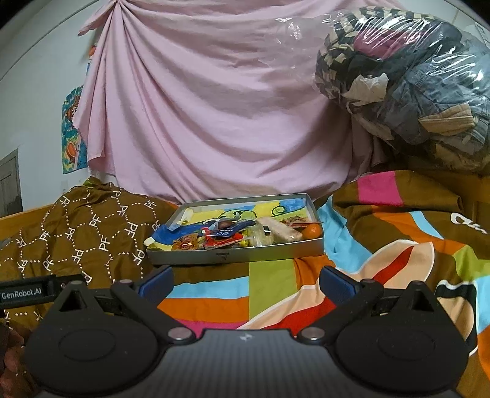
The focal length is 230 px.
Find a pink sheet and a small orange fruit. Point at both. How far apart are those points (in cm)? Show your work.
Pink sheet: pixel (181, 112), depth ≈ 62.9 cm
Small orange fruit: pixel (314, 231), depth ≈ 37.8 cm
Offset across the image ≈ 46.4 cm
Depth offset = 62.9 - 37.8 = 25.1 cm
Total distance = sqrt(offset across the image^2 + depth offset^2) = sqrt(46.4^2 + 25.1^2) = 52.8 cm
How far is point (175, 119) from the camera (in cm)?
64.2
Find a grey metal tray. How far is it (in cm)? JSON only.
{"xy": [314, 246], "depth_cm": 37.9}
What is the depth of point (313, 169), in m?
0.614
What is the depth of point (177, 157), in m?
0.635
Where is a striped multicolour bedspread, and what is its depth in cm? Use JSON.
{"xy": [395, 228], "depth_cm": 32.5}
